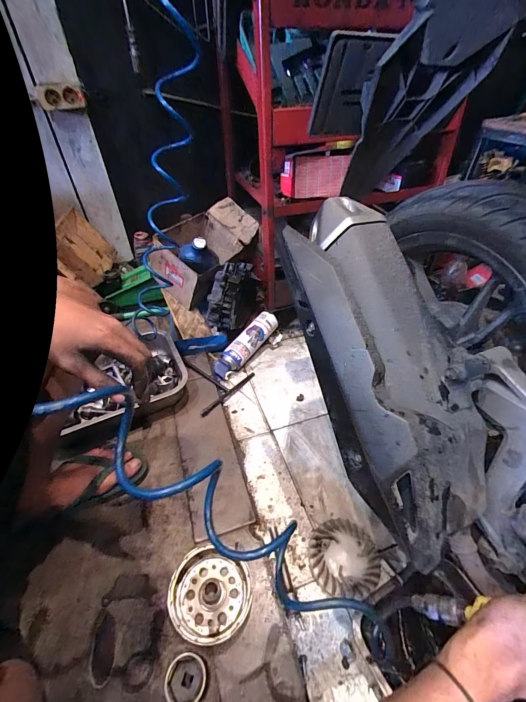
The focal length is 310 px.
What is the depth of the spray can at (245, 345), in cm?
90.3
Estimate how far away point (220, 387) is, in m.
0.845
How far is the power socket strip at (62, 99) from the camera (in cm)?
86.4
